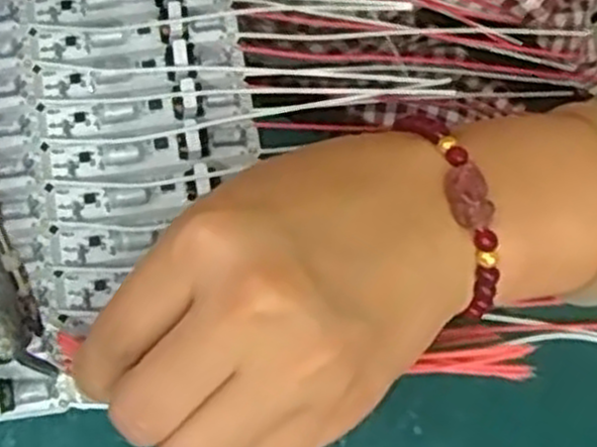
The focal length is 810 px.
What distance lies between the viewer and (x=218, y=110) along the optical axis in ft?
0.937

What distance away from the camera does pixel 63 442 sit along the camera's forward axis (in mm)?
260

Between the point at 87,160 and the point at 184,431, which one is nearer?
the point at 184,431

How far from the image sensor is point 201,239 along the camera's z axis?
20.2 centimetres

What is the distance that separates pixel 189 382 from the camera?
0.207 m

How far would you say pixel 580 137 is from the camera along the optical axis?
250 millimetres

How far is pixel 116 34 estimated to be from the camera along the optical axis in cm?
27.9

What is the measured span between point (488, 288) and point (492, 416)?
2.37 inches

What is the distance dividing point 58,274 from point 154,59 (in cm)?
8.5

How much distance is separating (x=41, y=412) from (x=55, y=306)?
3.4 centimetres

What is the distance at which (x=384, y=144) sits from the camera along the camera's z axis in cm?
24.4

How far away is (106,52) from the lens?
28.3cm

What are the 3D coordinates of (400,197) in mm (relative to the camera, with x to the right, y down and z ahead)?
(27, -8, 233)

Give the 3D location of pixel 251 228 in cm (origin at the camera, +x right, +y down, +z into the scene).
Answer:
(-1.3, 0.1, 20.5)

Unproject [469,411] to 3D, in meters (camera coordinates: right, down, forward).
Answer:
(0.052, 0.059, 0.281)

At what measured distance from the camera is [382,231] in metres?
0.225

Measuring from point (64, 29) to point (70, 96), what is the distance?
1.03 inches

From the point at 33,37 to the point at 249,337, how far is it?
0.493 feet

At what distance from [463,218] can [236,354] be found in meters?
0.076
